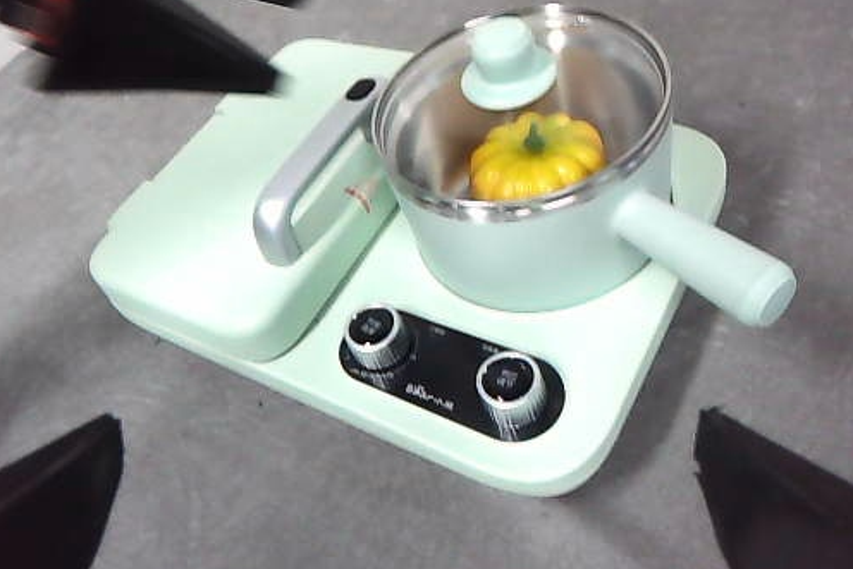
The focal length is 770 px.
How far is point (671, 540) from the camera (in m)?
0.388
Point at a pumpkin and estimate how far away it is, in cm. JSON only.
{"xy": [533, 155], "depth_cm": 43.2}
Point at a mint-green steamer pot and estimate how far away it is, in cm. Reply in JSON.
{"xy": [556, 250], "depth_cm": 38.8}
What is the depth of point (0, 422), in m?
0.557
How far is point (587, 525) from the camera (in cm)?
40.3
